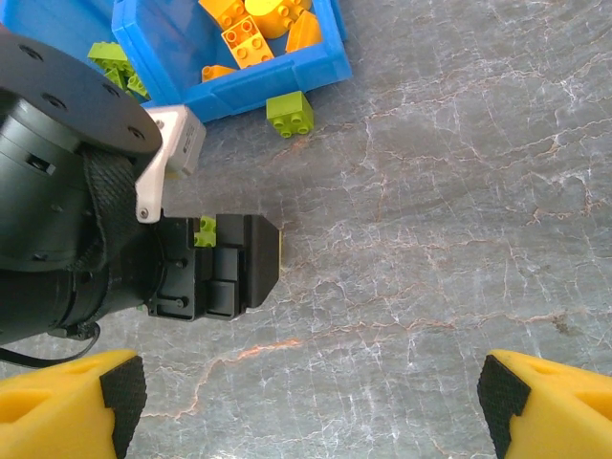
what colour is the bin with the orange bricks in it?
it's blue.
Pick the farther one: pixel x=55, y=116 or pixel x=106, y=236.
Pixel x=106, y=236.
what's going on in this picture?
a black robot arm with a gripper is reaching over a grey stone-look surface, with bins of orange and green toy bricks near the top left.
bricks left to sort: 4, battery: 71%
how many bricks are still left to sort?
4 bricks
Give me the range from the camera to the small green lego at x=291, y=113. (Unit: inches) No need to be exact. Don't use digits.
Twelve inches.
